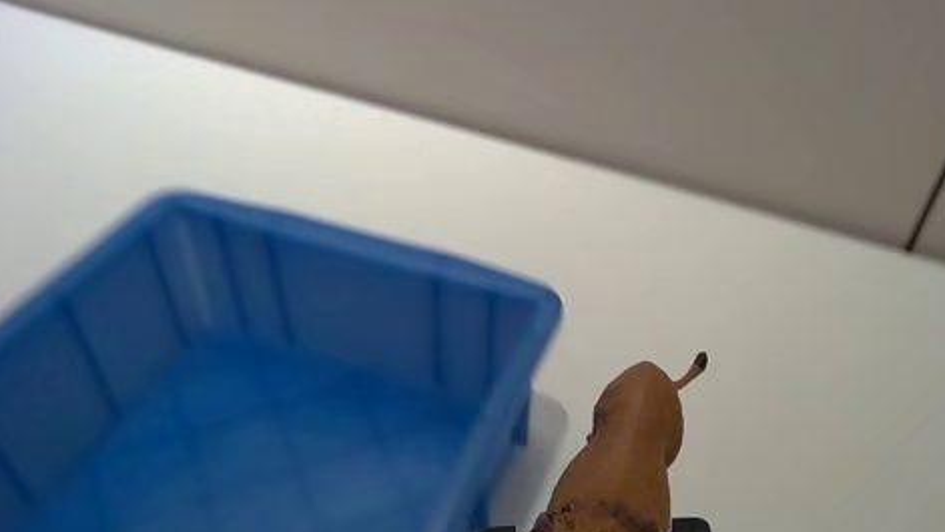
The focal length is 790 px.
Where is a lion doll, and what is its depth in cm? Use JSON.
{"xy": [612, 468], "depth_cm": 17.4}
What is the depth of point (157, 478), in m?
0.307
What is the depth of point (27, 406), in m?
0.276
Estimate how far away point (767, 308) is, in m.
0.423
